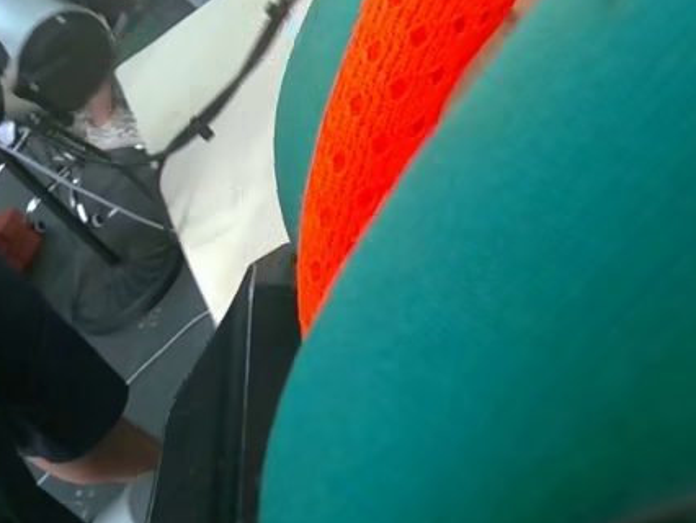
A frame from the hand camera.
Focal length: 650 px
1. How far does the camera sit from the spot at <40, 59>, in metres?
About 0.33 m
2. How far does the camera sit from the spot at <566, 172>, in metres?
About 0.05 m
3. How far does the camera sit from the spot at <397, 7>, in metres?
About 0.06 m
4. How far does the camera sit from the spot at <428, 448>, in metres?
About 0.05 m
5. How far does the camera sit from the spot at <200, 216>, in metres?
About 0.45 m
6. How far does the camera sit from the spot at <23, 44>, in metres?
About 0.32 m
